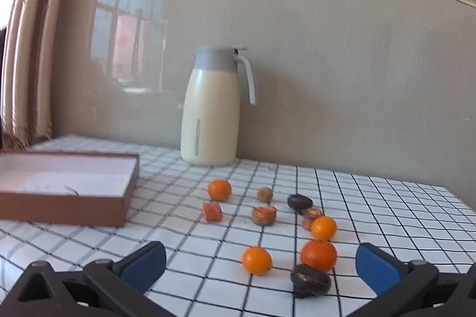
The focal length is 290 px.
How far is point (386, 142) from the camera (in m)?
0.735
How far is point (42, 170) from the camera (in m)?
0.482
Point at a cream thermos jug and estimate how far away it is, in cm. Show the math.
Location: (212, 117)
Opposite edges: (213, 166), (225, 47)
Size in the image = √((225 - 213)² + (166 - 47)²) = 120 px
Real size ≈ 27.3 cm
Depth = focal length · real size / size in the image = 290 · 27.3 / 120 = 66.0 cm
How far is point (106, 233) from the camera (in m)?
0.345
